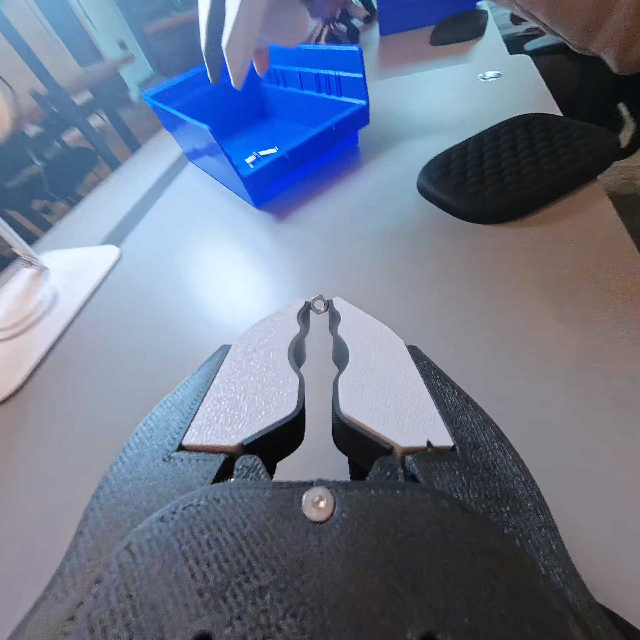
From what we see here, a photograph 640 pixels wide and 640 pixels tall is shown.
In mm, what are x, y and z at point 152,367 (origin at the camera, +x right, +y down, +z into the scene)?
(-155, 44, 249)

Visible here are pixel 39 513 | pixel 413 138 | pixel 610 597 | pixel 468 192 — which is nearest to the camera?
pixel 610 597

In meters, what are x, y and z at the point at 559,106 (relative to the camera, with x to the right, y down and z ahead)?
(0.656, -0.587, 0.737)

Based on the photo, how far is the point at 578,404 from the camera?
0.16 meters

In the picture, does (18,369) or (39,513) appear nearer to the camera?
(39,513)

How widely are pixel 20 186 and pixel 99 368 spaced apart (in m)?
1.88

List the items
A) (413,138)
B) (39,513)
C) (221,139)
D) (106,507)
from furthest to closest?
(221,139) → (413,138) → (39,513) → (106,507)

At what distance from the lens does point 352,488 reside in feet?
0.17

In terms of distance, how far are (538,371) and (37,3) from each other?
5800 millimetres

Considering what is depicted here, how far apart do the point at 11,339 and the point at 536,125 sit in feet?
2.11

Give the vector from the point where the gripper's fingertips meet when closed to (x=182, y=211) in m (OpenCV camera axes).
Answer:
(-0.204, -0.153, 0.257)

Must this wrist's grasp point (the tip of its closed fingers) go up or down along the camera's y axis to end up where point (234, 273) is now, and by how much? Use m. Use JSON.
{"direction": "up", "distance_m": 0.043}

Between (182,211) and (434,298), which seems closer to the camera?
(434,298)

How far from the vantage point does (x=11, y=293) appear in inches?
14.23

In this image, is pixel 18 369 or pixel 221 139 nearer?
pixel 18 369

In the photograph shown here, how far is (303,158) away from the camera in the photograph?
34.6 cm

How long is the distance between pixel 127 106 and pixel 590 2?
4809 millimetres

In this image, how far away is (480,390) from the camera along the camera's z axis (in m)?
0.18

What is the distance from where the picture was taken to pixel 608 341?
17.8cm

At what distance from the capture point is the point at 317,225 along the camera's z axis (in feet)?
1.03

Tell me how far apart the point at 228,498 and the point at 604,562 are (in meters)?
0.18

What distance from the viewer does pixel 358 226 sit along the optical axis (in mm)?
298

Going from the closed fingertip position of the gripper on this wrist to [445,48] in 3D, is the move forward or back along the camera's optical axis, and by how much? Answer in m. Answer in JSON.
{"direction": "forward", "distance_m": 0.504}

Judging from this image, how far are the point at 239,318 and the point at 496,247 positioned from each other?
24.6 cm

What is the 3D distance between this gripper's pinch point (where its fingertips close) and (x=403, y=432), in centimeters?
8.9

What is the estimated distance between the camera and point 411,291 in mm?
234

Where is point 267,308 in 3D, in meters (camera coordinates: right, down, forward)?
(-0.051, -0.011, 0.260)
